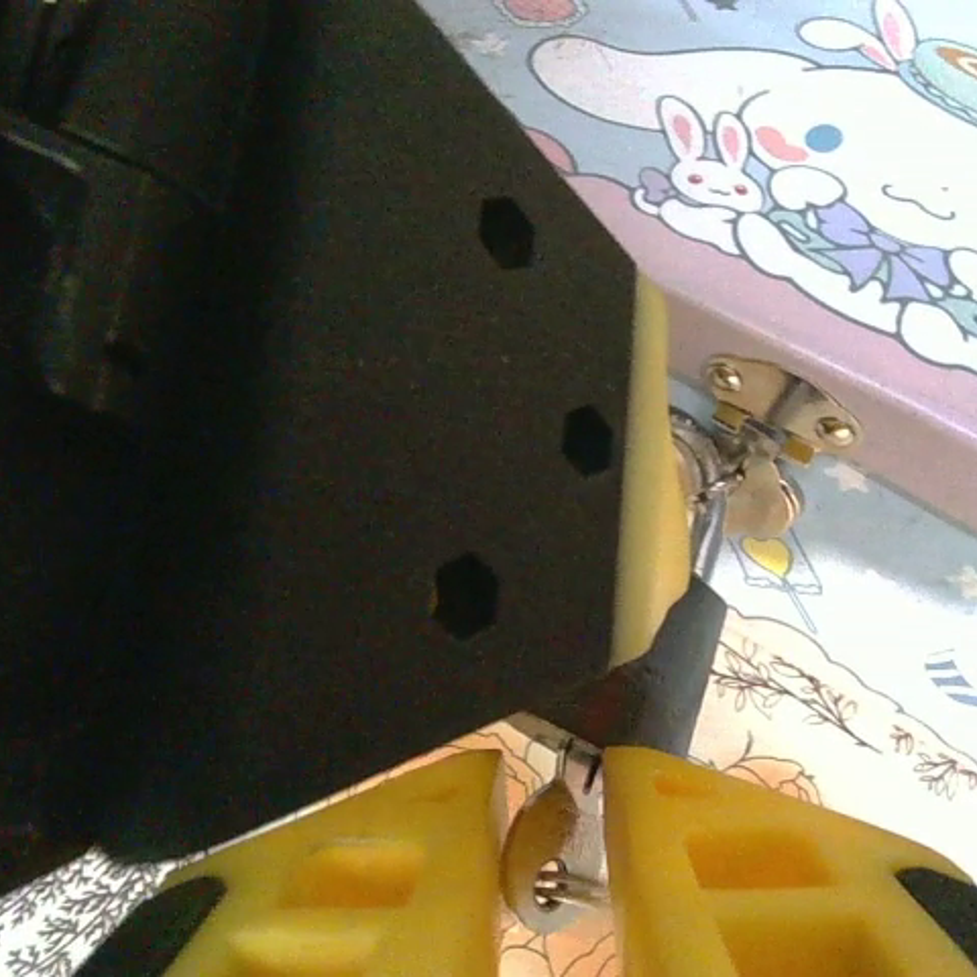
(1) To centre the small dark padlock at 680,642 in a zoomed-in view, which direction should the image itself be dragged, left or right?
Solution: left
(2) With pixel rows counted downward from the top edge, which has the larger row number, the small dark padlock at 680,642 or the silvery key at 546,866?
Solution: the silvery key
